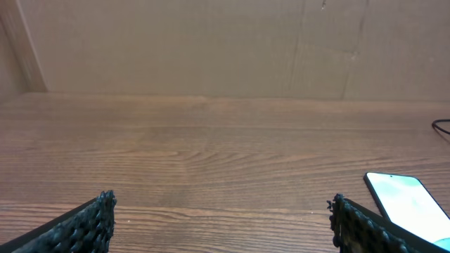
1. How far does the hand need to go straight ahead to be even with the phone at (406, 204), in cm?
about 15.4 cm
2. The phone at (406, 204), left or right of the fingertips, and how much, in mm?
241 mm to the right
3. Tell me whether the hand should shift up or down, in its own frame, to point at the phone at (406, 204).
down
